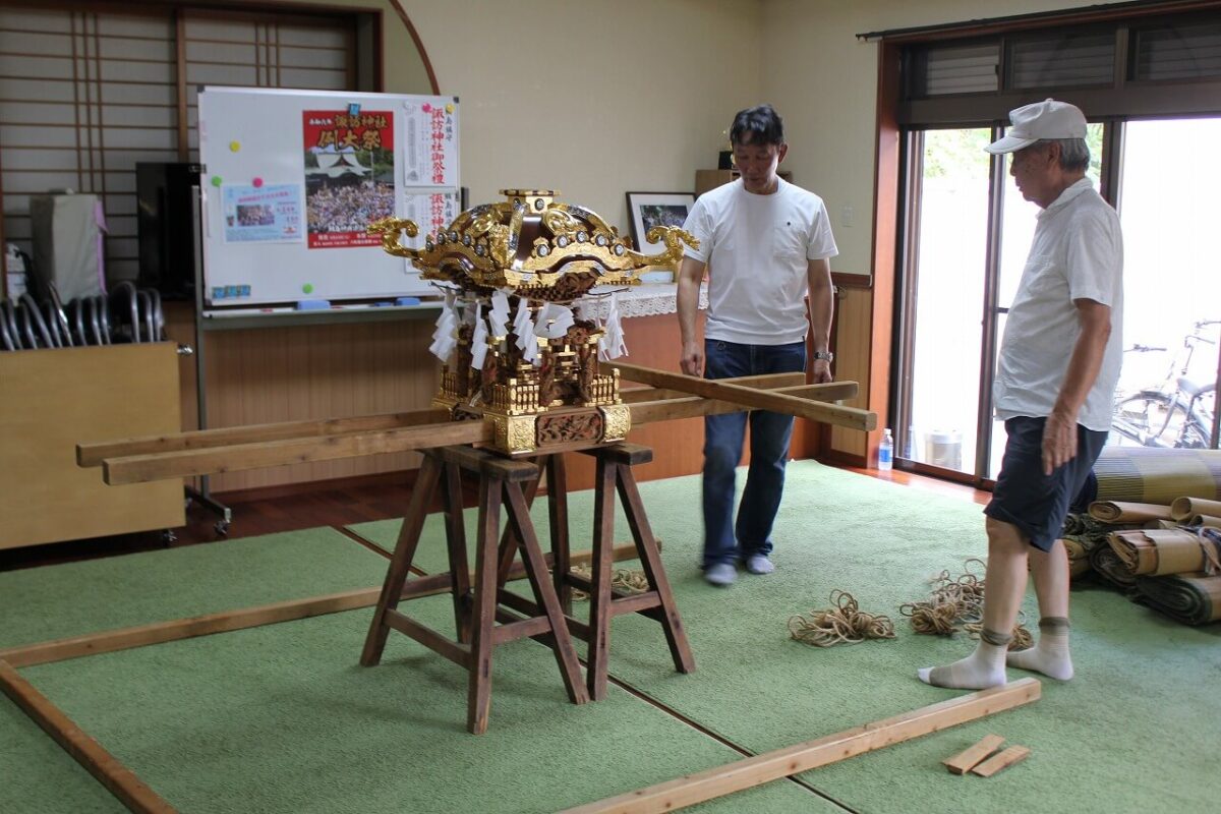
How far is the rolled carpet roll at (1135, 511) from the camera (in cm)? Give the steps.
Endpoints: (1088, 512), (1171, 512)
Actual size ~ 28.6 cm
Size in the image = 1171 - 1088 = 83 px
Focal length ~ 1260 px
Distance = focal length * actual size / size in the image = 1260 * 28.6 / 83 = 434.2 cm
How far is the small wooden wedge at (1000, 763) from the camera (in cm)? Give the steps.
Endpoints: (975, 774), (1027, 747)
Actual size ~ 13.6 cm
Size in the image = sqrt((1027 - 975)**2 + (774 - 747)**2) = 59 px
Distance = focal length * actual size / size in the image = 1260 * 13.6 / 59 = 290.4 cm
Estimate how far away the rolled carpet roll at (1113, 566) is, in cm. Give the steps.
Endpoints: (1094, 548), (1130, 590)
Actual size ~ 18.4 cm
Size in the image = sqrt((1130 - 1094)**2 + (590 - 548)**2) = 55 px
Distance = focal length * actual size / size in the image = 1260 * 18.4 / 55 = 421.5 cm
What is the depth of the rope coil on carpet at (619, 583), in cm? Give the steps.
Endpoints: (572, 592), (648, 585)
Actual size ~ 25.2 cm
Size in the image = sqrt((648 - 572)**2 + (592 - 585)**2) = 76 px
Distance = focal length * actual size / size in the image = 1260 * 25.2 / 76 = 417.8 cm
